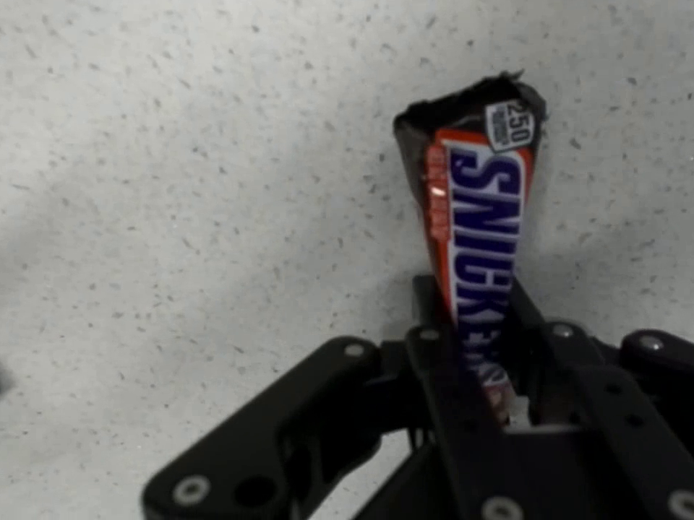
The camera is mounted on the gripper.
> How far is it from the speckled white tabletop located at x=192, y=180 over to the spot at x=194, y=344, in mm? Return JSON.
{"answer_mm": 65}
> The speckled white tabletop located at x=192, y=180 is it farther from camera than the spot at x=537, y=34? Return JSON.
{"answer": true}
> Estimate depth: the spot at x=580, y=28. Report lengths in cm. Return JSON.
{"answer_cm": 12.9}
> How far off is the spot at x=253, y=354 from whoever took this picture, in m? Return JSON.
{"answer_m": 0.195}
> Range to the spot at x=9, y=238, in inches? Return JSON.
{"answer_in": 7.3}
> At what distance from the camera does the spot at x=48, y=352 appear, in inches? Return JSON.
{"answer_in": 8.2}
